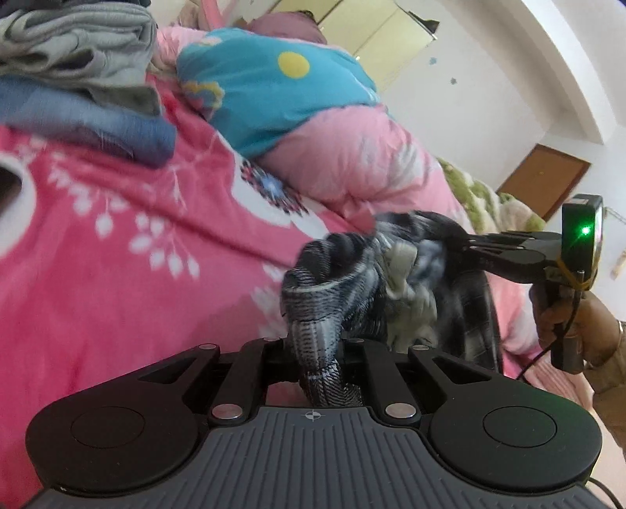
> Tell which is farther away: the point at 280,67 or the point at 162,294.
the point at 280,67
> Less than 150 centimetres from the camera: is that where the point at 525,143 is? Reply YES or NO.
NO
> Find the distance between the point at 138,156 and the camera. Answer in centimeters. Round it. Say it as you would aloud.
twenty-two centimetres
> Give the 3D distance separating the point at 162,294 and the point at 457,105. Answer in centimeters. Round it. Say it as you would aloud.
two hundred ninety-eight centimetres
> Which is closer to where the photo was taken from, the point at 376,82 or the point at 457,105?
the point at 376,82
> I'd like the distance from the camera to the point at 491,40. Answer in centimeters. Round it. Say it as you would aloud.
one hundred eighty-nine centimetres
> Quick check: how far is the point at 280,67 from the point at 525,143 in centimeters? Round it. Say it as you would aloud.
three hundred twenty-three centimetres
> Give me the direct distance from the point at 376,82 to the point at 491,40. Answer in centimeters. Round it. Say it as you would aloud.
one hundred fifty-one centimetres
